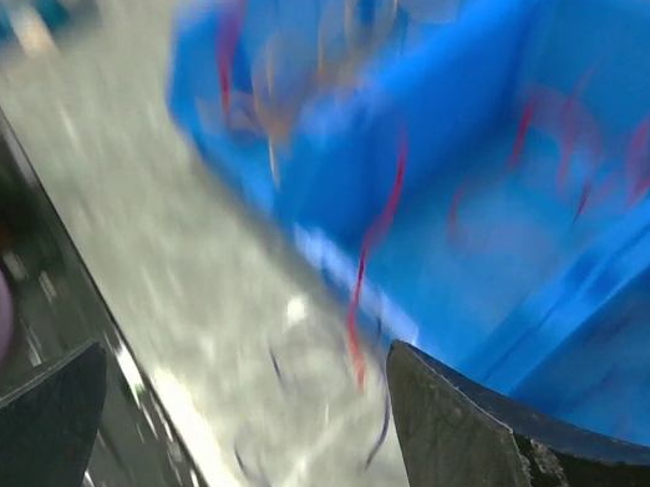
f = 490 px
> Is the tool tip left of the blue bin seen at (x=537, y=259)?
Yes.
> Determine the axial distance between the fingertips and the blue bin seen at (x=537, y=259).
About 148 mm.
